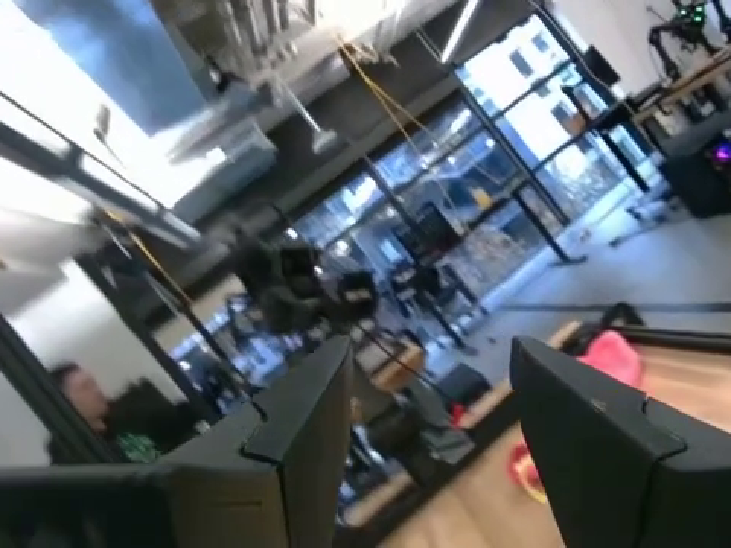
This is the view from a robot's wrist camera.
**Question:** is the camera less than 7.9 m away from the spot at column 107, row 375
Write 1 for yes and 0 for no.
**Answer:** 1

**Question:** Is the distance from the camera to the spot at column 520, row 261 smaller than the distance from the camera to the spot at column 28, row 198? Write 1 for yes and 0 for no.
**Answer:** 0

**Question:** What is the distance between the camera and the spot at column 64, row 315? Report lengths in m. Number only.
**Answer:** 3.60

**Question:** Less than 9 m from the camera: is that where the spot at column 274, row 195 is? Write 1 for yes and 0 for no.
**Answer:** 1

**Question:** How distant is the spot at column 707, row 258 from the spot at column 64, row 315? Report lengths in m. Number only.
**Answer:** 4.21

